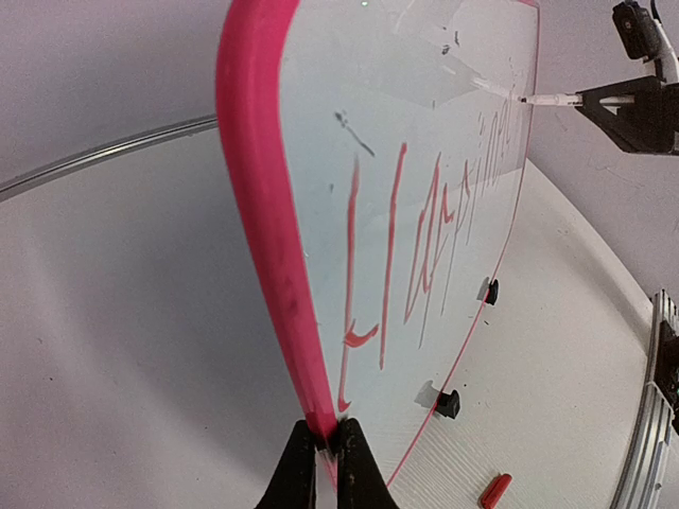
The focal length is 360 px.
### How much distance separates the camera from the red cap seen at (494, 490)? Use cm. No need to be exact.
26

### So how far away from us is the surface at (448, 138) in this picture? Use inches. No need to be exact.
3

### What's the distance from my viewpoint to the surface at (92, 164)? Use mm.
356

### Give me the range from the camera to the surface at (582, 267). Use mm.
530

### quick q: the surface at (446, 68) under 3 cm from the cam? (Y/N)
N

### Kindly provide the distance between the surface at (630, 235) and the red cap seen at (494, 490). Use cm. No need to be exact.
66

